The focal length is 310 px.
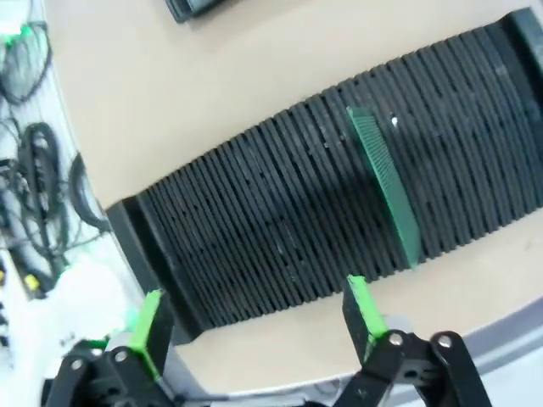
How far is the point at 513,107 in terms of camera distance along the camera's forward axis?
0.206 metres

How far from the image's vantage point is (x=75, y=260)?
577 mm

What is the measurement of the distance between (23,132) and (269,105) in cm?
63.1

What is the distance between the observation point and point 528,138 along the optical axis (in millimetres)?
207

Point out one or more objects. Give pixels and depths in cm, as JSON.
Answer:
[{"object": "rack", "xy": [279, 229], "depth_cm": 29.1}, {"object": "upright board", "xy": [386, 182], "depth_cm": 19.9}]

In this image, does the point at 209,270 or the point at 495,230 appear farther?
the point at 209,270

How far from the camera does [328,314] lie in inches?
12.26

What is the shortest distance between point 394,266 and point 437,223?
57 millimetres

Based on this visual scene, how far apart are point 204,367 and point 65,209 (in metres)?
0.471

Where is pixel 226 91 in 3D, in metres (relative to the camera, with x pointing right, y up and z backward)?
(-0.046, 0.121, -0.296)

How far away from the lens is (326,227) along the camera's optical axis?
10.95 inches

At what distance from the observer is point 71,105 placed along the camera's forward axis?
1.169 feet

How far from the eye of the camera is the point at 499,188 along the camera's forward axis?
22.7 centimetres

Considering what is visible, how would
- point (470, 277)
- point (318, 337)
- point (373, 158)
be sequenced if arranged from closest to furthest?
point (373, 158) < point (470, 277) < point (318, 337)

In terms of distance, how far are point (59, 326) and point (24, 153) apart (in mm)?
423

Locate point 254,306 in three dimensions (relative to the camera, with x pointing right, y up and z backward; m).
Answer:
(-0.018, -0.102, -0.316)

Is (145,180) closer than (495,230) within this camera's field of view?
No

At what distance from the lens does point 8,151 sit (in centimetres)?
60.4
